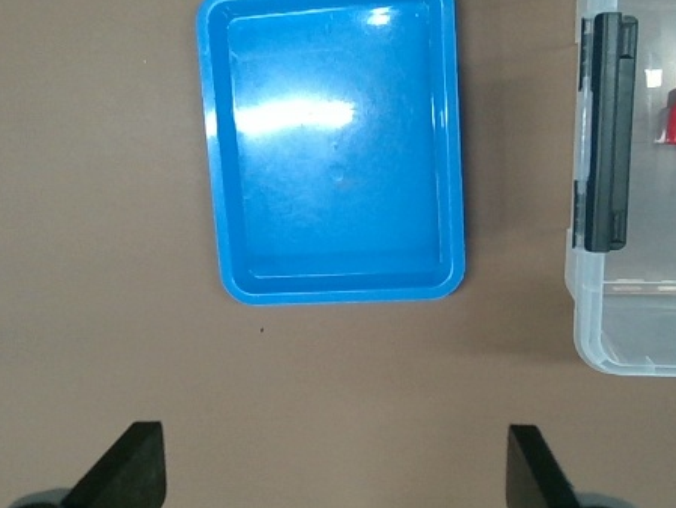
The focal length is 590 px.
**Question:** Taking depth into account, what's the distance between the latch seen at 609,130 and the blue tray seen at 228,142, in cm? Roughly is fine. Leave out the unit.
**Answer:** 39

**Question:** What's the depth to the blue tray seen at 228,142, in cm? Roughly is fine. Leave out the unit.
**Answer:** 64

**Question:** Can you tell if the latch seen at 609,130 is more than 17 cm away from the camera?
**Answer:** Yes.

**Question:** Depth of point 660,222 from the viewer, in cm? Roughly is fine. Leave out the unit.
**Answer:** 59

**Question:** What is the distance between the camera and point 82,504, in cm? Roughly is fine. Leave out the unit.
**Answer:** 12

**Question:** 50 cm: is point 73,101 farther than that from the camera?
**Answer:** Yes.

